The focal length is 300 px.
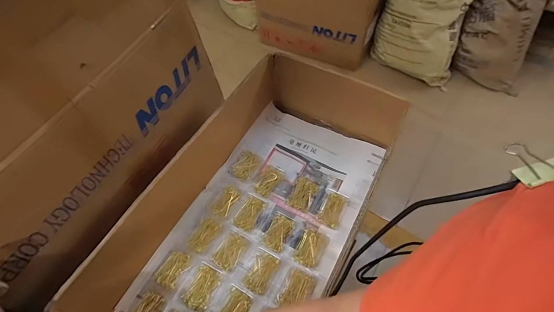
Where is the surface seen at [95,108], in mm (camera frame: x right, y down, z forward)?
(-293, -76, 489)

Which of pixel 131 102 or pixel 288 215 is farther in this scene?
pixel 288 215

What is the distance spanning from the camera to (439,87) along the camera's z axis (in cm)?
162.1

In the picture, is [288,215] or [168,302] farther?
[288,215]

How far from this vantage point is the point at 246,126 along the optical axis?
695 millimetres

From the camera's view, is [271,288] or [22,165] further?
[271,288]

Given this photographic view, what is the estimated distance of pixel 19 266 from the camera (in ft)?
1.520

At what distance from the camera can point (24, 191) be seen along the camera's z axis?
43.9 centimetres

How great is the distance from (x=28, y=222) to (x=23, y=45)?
25.7cm

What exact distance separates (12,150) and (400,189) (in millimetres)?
1183

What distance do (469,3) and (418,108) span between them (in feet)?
1.728

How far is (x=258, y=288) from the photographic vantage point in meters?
0.562

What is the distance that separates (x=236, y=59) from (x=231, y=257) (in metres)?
1.571

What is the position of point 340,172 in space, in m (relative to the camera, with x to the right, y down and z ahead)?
(0.147, 0.039, 0.693)

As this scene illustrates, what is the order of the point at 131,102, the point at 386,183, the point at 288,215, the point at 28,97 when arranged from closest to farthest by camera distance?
the point at 28,97 < the point at 131,102 < the point at 288,215 < the point at 386,183

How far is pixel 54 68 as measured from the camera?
1.366 ft

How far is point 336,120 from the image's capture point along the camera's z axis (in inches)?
28.76

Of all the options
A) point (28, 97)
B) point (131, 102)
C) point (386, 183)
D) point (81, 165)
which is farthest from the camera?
point (386, 183)

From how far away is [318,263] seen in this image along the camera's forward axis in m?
0.591

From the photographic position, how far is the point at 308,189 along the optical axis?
0.660 m

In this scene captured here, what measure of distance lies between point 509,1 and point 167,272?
181.8 cm

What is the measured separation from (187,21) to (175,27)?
0.148 feet

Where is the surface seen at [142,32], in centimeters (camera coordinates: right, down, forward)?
(-23.8, -22.0, 53.7)
